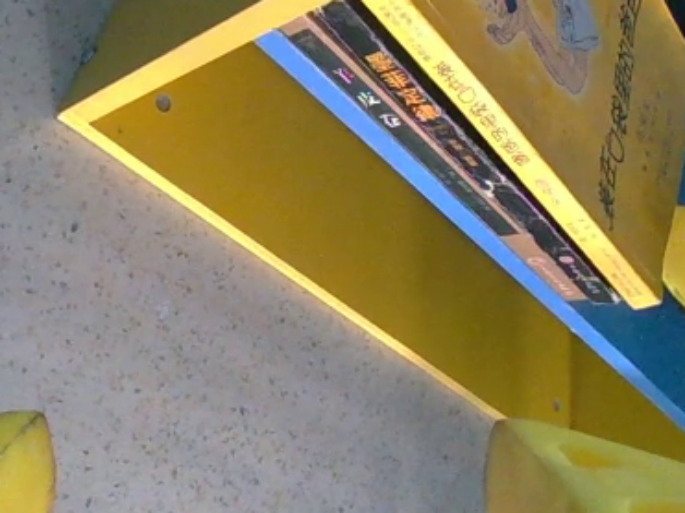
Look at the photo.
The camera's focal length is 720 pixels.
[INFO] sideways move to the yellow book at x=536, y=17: 10.2 centimetres right
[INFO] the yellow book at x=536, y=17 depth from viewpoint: 27.7 centimetres
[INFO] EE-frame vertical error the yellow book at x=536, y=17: 0.7 centimetres up
